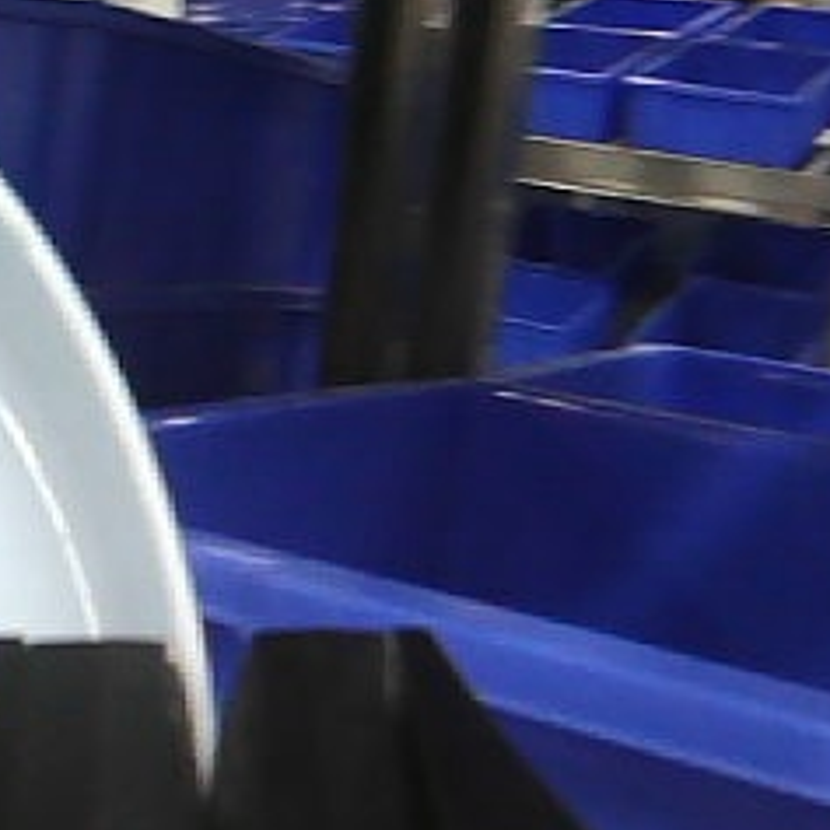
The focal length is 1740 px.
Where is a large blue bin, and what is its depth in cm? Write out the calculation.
Location: (169, 152)
Endpoints: (138, 285), (166, 24)
Span in the image = √((166 - 138)² + (285 - 24)²) = 262 px
Real span ≈ 14.8 cm
Distance = focal length × real span / span in the image = 1740 × 14.8 / 262 = 98.3 cm
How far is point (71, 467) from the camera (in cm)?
17.8
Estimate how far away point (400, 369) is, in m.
1.09
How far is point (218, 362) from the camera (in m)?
1.08
